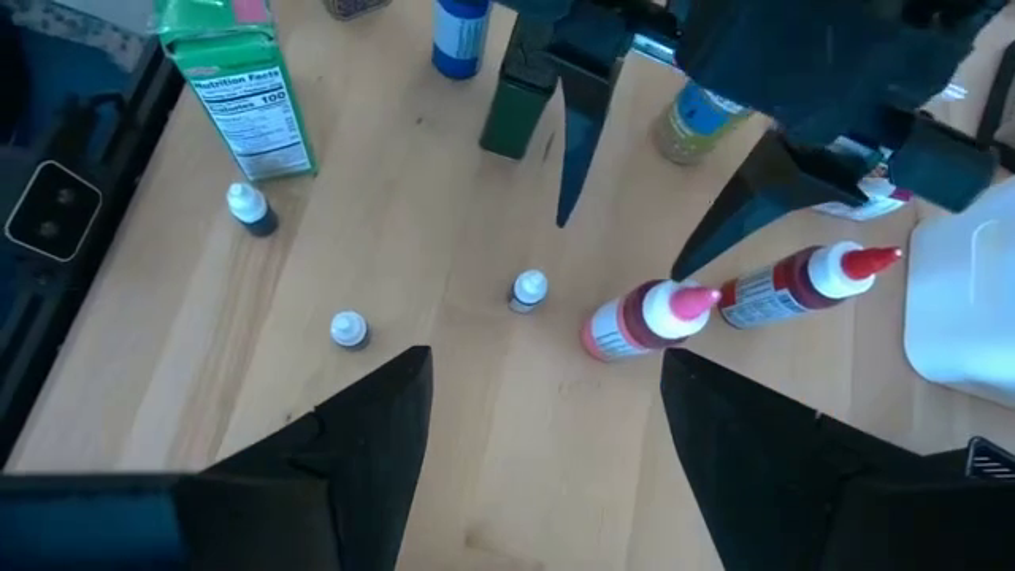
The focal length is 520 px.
How broad is the small red-capped bottle seen at (819,276), in inches? 1.3 inches.
Any idea how far the small red-capped bottle seen at (819,276) is from the red cap seen at (868,260), in inches? 0.9 inches.
